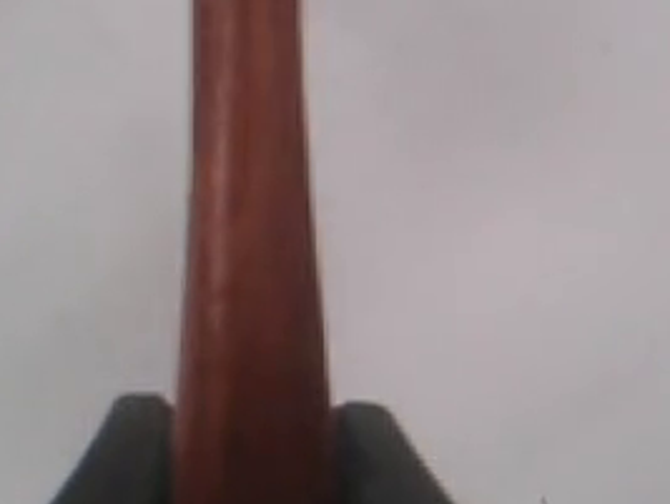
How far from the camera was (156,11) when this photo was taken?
0.877 feet

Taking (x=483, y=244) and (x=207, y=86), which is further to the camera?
(x=483, y=244)

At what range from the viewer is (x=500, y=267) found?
0.340m

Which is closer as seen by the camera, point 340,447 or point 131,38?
point 340,447

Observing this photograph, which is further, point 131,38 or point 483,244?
point 483,244

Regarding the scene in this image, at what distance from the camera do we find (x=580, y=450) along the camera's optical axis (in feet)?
1.259

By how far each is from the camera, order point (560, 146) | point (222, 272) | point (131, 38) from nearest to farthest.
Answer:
1. point (222, 272)
2. point (131, 38)
3. point (560, 146)

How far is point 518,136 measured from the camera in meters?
0.325

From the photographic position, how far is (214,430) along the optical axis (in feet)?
0.326

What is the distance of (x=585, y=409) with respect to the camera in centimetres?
37.8

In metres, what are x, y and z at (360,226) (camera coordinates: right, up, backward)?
(0.006, 0.006, -0.314)

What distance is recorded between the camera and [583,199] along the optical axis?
343 mm

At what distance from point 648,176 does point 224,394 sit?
27.1 cm

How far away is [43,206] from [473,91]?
4.40 inches

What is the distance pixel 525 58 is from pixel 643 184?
0.059 meters

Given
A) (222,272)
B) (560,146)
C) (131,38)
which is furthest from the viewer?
(560,146)

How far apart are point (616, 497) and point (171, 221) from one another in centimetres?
18.7

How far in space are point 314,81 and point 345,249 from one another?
47 mm

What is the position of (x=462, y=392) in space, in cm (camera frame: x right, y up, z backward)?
(3.6, -3.9, -35.3)

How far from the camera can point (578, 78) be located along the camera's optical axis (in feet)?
1.069

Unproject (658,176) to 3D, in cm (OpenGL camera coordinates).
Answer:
(9.0, 2.1, -35.2)

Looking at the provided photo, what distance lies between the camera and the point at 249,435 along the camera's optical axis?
0.327 feet
